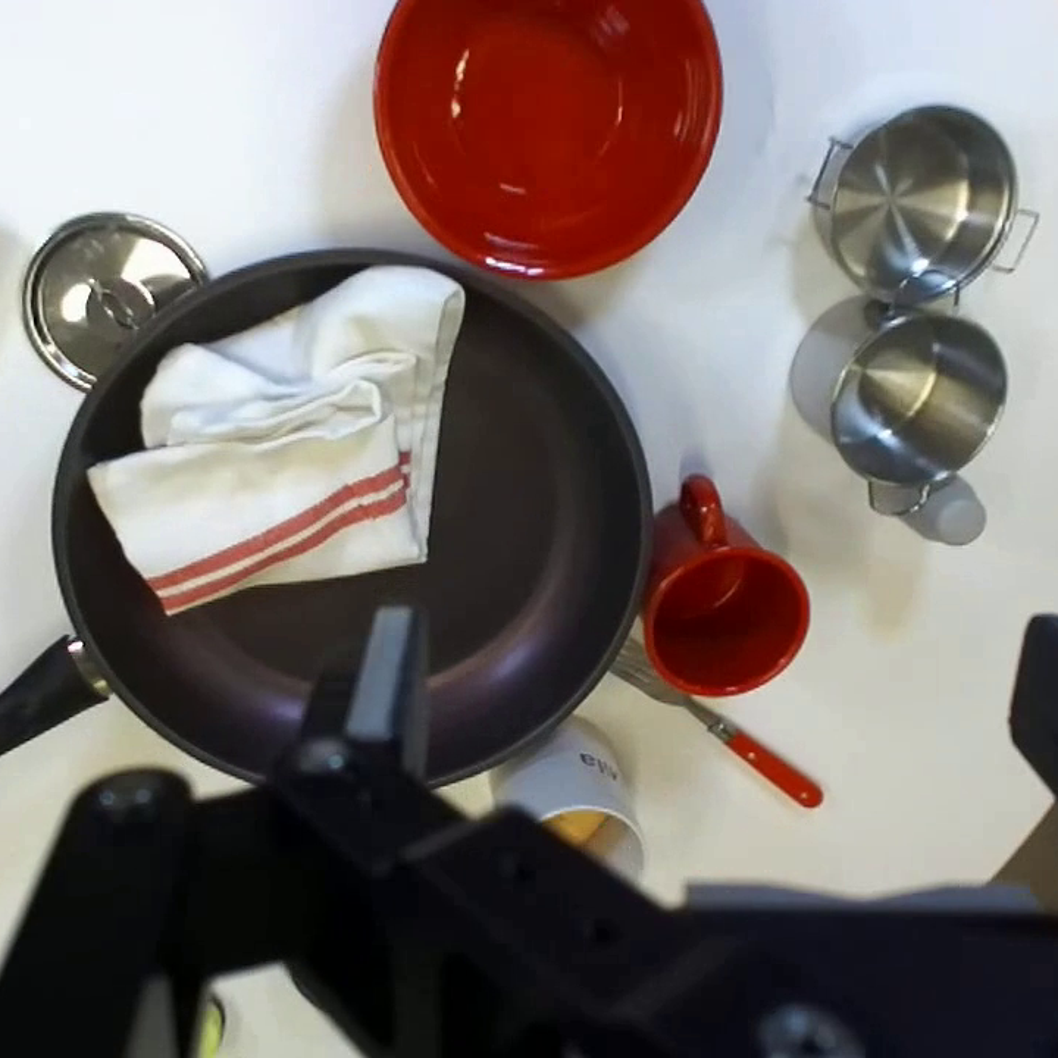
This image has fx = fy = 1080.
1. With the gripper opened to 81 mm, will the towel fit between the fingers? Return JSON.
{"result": false}
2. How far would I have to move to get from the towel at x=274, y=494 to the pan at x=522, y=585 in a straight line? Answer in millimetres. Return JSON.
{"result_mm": 155}
